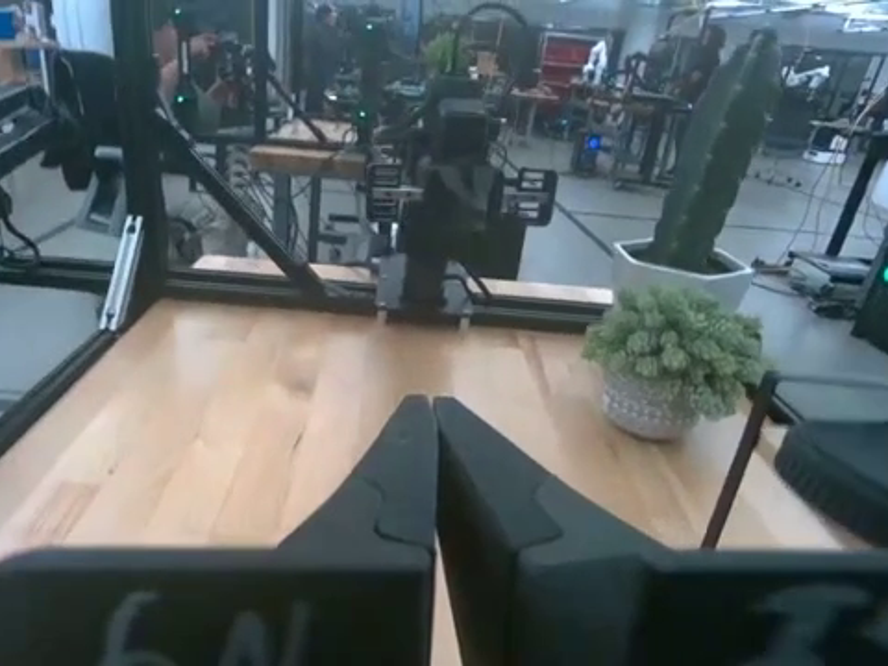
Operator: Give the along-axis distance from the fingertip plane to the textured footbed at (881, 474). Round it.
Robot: 11 centimetres more.
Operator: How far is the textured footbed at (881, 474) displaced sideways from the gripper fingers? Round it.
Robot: 19 centimetres right or so.
